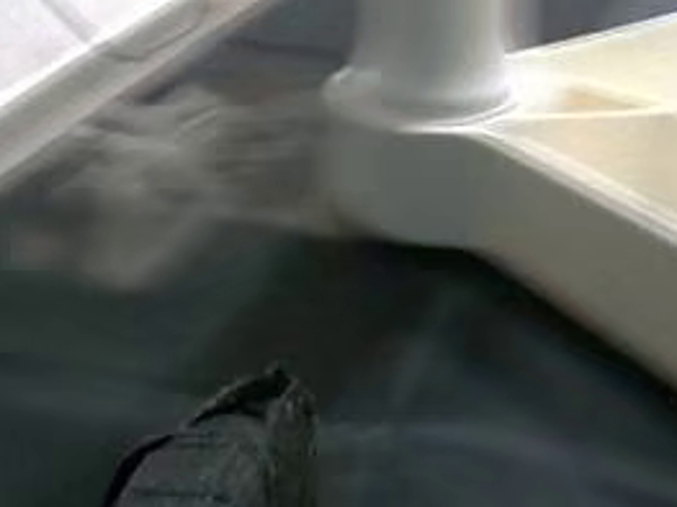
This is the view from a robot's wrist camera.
How far away from the viewer does point x=323, y=235 sit? 277 mm
Does the gap between the lens and point x=665, y=88 exceed 540 mm? Return a boolean. false
Quick one: depth of point x=338, y=353? 232 mm
